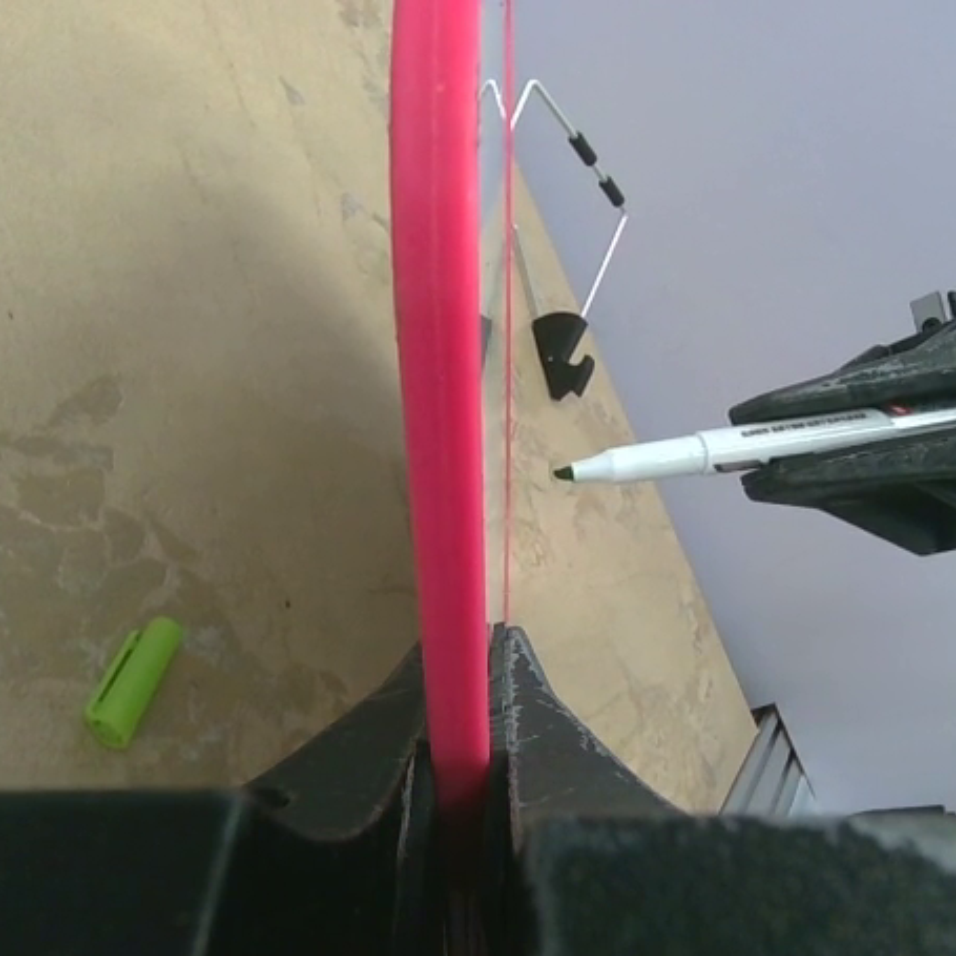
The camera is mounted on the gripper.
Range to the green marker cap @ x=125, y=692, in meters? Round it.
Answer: ~0.24 meters.
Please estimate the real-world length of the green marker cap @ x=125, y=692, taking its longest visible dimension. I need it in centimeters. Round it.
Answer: ~4 centimeters.
